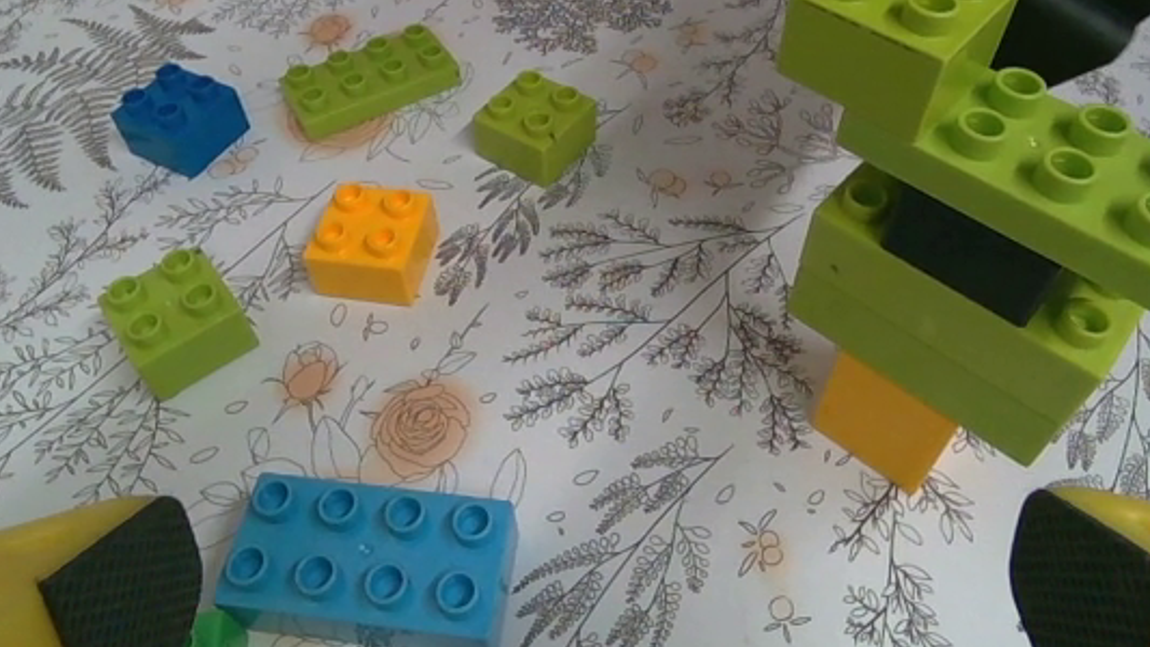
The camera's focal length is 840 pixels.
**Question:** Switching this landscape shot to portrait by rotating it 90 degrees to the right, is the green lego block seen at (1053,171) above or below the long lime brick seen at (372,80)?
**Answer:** below

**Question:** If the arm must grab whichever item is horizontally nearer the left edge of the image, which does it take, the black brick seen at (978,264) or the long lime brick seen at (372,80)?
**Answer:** the long lime brick

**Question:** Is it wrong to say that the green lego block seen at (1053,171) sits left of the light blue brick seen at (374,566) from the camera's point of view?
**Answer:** yes

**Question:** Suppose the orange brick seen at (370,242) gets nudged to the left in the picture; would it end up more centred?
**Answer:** no

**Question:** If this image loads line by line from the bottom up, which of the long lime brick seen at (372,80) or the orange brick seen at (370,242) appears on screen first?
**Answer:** the orange brick

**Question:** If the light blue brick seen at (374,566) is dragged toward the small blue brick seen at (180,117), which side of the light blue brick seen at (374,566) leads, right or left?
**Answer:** left

